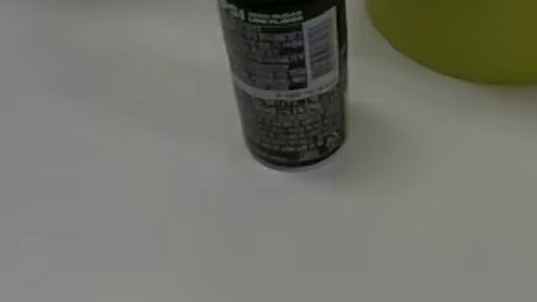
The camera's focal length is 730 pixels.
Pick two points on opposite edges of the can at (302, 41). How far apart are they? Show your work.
Actual span ~ 4.9 cm
Endpoints: (227, 46), (346, 39)
Span in the image = sqrt((346 - 227)**2 + (46 - 39)**2) = 119 px
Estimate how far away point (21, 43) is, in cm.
40.8
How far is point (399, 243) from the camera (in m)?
0.312
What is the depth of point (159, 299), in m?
0.295
